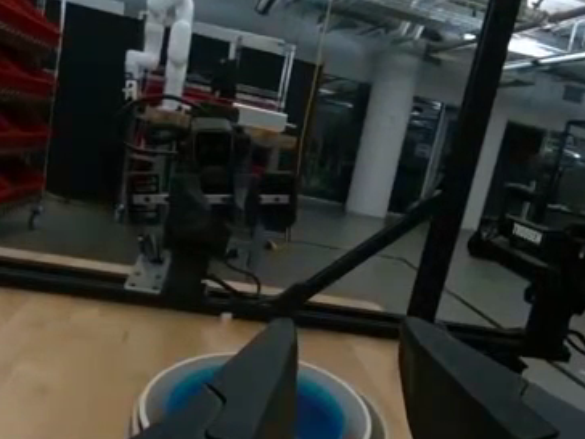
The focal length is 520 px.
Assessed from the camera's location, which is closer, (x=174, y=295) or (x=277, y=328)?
(x=277, y=328)

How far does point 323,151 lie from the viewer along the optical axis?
5.32 m

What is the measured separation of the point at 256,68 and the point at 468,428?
445.7 cm

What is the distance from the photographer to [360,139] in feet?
17.45

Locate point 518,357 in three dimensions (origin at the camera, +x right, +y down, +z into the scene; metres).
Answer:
(0.382, 0.234, 0.853)

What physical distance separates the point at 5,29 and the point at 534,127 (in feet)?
14.06

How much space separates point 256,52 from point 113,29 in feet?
3.65

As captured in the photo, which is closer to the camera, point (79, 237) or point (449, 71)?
point (79, 237)

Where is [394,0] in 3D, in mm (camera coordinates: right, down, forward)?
(912, -1937, 4715)

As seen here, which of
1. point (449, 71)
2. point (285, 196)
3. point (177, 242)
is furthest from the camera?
point (449, 71)

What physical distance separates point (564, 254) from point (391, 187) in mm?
4580

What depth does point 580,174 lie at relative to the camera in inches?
186.37

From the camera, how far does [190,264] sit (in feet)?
2.41

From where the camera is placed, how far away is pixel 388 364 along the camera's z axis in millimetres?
691

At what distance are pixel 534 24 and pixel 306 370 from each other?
186.19 inches

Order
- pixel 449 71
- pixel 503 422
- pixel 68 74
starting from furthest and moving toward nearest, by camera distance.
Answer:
pixel 449 71 → pixel 68 74 → pixel 503 422

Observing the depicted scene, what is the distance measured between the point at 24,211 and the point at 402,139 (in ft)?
11.46

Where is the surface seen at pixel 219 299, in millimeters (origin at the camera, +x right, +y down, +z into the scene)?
(-106, 118, 756)

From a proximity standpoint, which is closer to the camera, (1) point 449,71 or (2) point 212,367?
(2) point 212,367

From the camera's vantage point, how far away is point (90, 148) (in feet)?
12.51

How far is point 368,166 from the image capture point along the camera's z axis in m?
5.35

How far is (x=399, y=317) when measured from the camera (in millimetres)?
853

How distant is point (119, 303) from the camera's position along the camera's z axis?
2.323 feet
